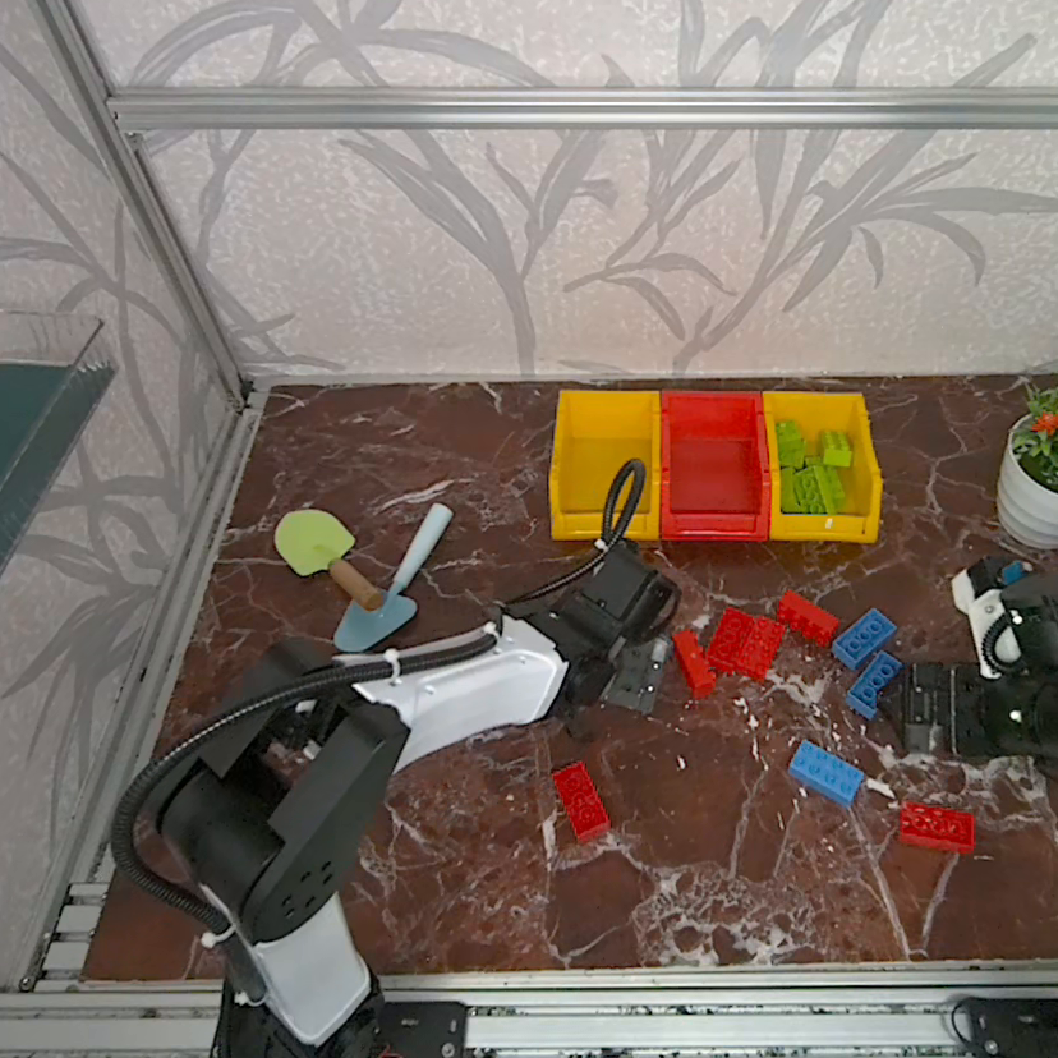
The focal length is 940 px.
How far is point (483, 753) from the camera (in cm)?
91.5
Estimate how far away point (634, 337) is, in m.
1.222
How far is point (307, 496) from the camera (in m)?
1.117
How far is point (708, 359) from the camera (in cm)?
125.0
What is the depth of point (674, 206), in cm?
108.1
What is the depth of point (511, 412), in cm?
120.7
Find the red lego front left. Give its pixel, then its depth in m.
(576, 787), 0.873 m
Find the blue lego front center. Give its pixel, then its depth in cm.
(826, 772), 88.6 cm
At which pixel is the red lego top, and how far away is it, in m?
(800, 613), 0.986 m
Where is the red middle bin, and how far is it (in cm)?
(714, 449), 119.4 cm
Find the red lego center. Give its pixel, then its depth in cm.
(744, 643), 96.8 cm
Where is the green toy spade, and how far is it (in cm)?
(308, 539), 107.4 cm
